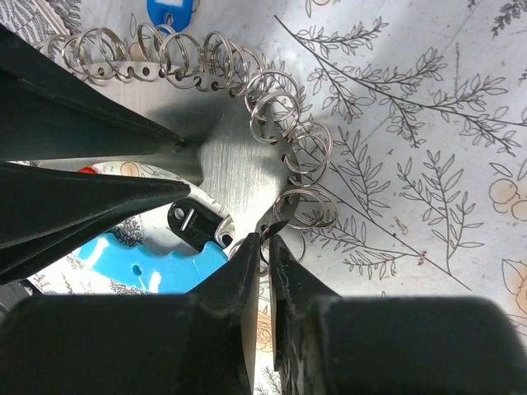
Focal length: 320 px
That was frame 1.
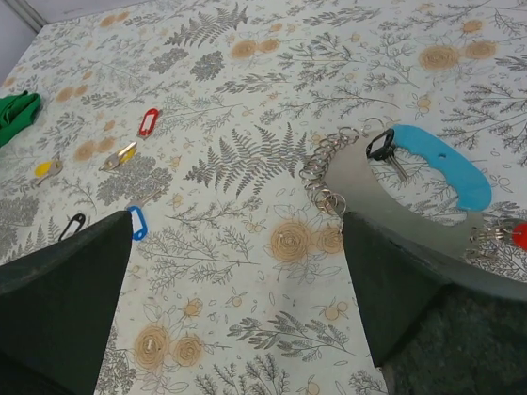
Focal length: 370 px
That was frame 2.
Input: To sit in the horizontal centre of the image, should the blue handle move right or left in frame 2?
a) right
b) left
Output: b)
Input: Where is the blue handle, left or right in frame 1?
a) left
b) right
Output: a)
